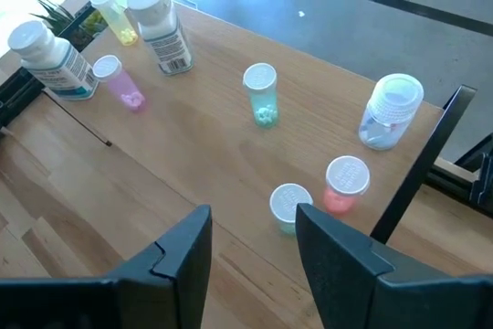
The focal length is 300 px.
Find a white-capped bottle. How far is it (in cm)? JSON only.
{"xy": [53, 60], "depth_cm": 29.5}
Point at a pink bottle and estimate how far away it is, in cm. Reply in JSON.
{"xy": [110, 72], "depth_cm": 27.2}
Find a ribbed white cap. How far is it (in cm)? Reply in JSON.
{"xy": [395, 100], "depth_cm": 20.4}
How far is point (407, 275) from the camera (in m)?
0.059
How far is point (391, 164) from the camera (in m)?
0.246
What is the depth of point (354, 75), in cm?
28.8
